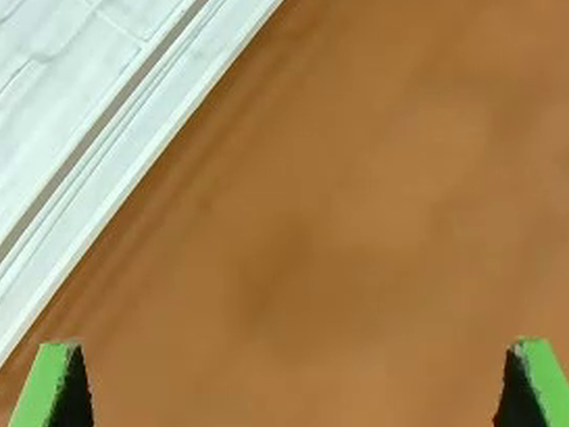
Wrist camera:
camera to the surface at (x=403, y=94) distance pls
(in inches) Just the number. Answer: 12.6
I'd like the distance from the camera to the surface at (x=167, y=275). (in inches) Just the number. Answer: 11.9
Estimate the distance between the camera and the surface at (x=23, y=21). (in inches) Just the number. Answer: 11.7
